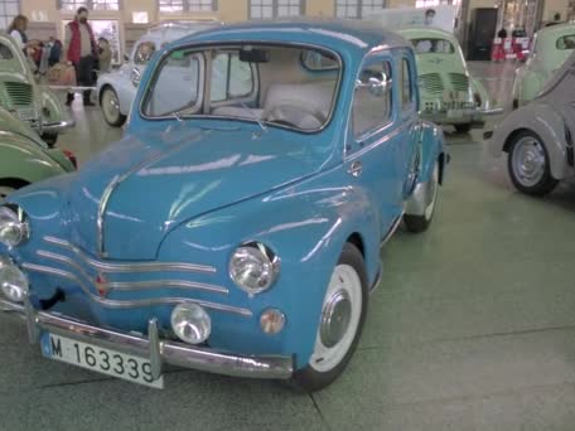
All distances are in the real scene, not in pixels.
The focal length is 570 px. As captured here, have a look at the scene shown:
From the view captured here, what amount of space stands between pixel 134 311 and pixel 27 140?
88.1 inches

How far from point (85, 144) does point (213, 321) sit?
6655 mm

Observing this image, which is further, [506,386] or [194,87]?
[194,87]

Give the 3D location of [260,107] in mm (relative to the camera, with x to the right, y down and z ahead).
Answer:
(-153, -606, 3207)

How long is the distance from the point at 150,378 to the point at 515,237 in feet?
11.3

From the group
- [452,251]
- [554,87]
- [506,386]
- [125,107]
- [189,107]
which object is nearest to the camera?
[506,386]

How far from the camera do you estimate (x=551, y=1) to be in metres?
24.8

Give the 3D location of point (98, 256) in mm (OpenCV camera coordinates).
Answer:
(-766, 166, 2289)

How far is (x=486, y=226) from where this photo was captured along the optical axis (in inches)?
194

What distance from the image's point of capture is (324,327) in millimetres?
2436

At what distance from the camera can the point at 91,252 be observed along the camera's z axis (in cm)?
232

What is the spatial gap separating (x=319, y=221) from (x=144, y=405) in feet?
3.73

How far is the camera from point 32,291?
2.51 meters

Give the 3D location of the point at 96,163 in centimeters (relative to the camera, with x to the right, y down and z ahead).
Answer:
(-91, -25, 267)

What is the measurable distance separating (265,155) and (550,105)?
152 inches

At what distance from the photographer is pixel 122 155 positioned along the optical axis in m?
2.70

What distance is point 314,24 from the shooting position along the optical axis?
320 cm

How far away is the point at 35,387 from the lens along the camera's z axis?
8.55ft

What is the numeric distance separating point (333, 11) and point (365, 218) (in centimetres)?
2138

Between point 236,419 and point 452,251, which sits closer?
point 236,419

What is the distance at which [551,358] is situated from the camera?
2976 millimetres

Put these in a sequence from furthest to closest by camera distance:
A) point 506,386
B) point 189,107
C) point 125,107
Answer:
1. point 125,107
2. point 189,107
3. point 506,386

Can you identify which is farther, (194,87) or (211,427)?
(194,87)
